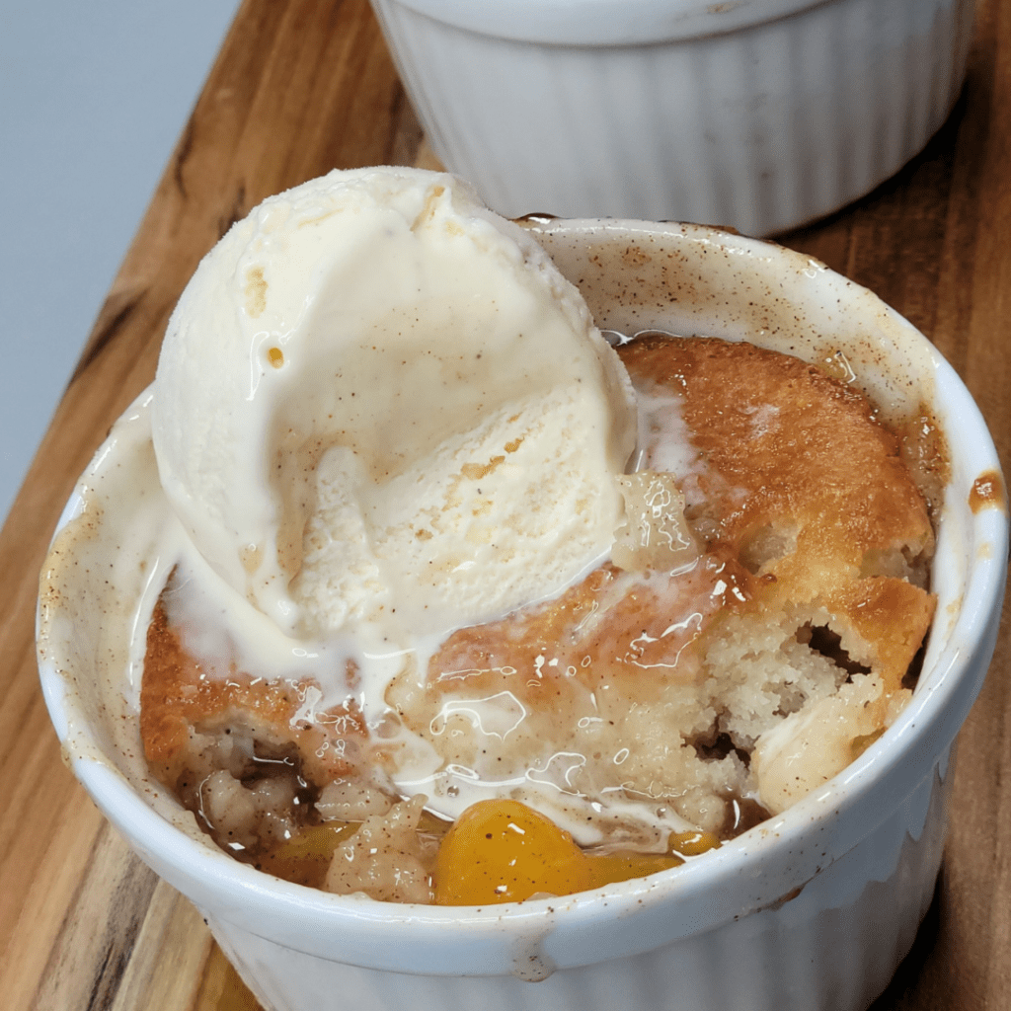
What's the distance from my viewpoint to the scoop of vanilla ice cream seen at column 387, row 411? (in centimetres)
19.8

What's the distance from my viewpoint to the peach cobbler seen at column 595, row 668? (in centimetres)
19.7

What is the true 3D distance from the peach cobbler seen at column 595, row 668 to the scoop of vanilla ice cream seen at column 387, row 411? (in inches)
1.2

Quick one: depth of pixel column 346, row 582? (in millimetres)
203

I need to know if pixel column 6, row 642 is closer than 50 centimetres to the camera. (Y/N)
Y

